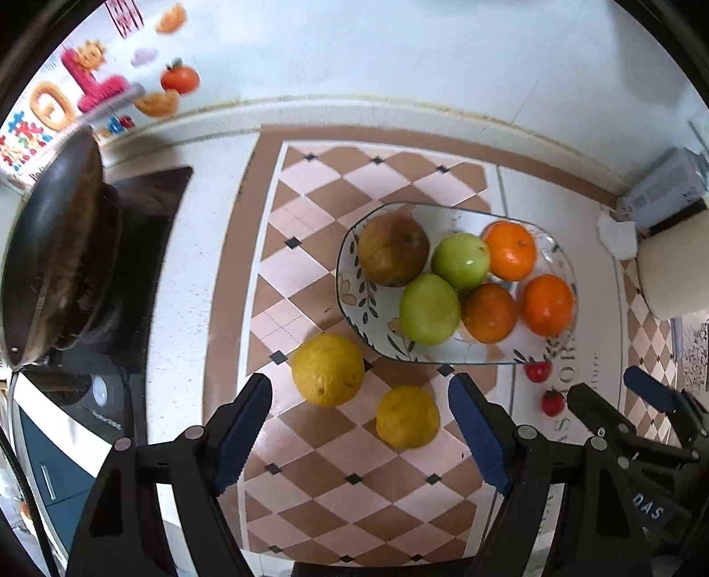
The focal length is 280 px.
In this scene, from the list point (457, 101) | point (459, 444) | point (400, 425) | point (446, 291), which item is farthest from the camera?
point (457, 101)

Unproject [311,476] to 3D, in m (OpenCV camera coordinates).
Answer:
(-0.045, 0.191, 0.230)

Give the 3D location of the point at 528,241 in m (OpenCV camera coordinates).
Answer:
(0.172, -0.049, 0.232)

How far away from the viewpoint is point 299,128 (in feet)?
1.078

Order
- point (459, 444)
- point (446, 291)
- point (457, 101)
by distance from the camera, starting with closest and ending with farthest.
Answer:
point (446, 291), point (459, 444), point (457, 101)

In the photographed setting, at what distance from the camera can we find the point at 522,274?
0.238 metres

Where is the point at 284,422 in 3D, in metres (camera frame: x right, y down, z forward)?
(-0.071, 0.132, 0.244)

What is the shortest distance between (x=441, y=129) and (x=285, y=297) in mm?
296

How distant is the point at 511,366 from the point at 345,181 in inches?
11.17

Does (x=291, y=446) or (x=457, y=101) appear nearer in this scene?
(x=291, y=446)

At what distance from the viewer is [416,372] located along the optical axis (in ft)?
0.844

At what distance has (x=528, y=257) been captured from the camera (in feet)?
0.757

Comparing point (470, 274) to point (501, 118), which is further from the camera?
point (501, 118)

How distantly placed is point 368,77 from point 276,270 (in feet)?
0.842

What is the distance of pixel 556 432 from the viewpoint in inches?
9.26

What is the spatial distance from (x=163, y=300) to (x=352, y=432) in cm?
26.4

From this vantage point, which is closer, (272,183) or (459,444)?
(459,444)

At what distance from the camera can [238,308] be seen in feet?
0.889

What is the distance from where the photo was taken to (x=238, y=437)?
78mm

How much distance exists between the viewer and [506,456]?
6.2 centimetres

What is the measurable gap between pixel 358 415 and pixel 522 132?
0.418 meters

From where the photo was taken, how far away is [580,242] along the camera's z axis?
29.6 cm

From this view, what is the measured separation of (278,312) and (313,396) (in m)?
0.101
